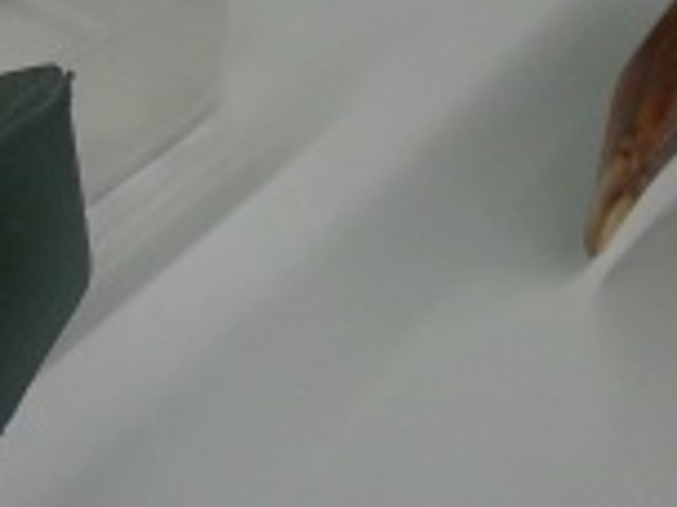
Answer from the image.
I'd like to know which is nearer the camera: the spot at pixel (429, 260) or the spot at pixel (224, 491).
The spot at pixel (224, 491)
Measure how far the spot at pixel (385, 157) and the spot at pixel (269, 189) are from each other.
1.4 in
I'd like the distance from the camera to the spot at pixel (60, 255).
3.8 in
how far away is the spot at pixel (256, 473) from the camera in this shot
8.2 in
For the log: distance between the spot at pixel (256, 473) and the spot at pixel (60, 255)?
4.7 in
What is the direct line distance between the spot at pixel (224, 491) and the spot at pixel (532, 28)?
8.0 in
